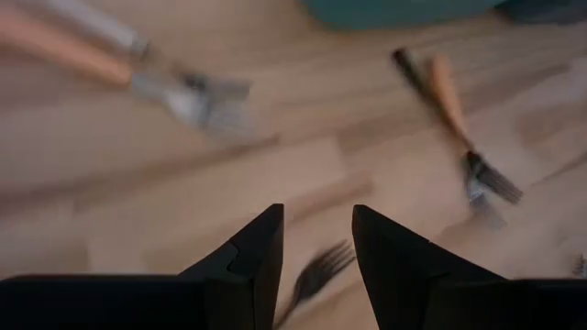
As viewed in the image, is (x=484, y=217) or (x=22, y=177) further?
(x=484, y=217)

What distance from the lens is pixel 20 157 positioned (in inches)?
7.18

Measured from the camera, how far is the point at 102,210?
19.8 centimetres

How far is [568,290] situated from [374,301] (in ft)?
0.18

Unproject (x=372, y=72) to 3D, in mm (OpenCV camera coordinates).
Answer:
(74, -91, 284)

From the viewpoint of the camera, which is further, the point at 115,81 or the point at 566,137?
the point at 566,137

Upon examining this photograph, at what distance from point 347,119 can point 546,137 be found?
304mm

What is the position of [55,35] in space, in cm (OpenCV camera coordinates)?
(-15.6, -8.6, 19.1)

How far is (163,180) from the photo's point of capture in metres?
0.21

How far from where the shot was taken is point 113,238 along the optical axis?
7.84 inches

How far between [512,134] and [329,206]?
0.870 ft

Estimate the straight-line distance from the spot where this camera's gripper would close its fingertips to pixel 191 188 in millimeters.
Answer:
140

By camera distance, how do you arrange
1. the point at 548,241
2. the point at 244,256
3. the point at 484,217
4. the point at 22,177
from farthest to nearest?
the point at 548,241 → the point at 484,217 → the point at 22,177 → the point at 244,256

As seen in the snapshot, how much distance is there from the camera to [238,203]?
0.23m

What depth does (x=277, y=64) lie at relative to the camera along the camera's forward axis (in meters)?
0.25

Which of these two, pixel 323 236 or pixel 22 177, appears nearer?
pixel 22 177

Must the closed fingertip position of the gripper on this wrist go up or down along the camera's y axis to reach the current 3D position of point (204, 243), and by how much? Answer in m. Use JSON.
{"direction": "down", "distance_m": 0.037}

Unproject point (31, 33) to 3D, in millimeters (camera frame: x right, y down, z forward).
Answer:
(-167, -85, 187)

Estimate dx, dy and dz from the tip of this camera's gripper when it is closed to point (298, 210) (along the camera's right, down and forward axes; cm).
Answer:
(-0.8, 1.7, 14.1)

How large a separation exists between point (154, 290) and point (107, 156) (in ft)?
0.66

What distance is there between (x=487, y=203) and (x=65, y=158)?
40.1 cm

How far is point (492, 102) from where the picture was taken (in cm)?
34.8

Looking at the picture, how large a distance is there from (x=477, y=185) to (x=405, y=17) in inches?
7.81

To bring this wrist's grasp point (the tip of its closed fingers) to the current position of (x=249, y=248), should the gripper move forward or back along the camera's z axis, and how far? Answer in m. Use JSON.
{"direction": "back", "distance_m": 0.041}

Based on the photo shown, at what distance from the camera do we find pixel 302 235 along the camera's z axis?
0.25 metres

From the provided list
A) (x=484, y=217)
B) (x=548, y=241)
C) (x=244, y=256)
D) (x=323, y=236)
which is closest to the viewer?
(x=244, y=256)

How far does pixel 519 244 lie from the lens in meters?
0.36
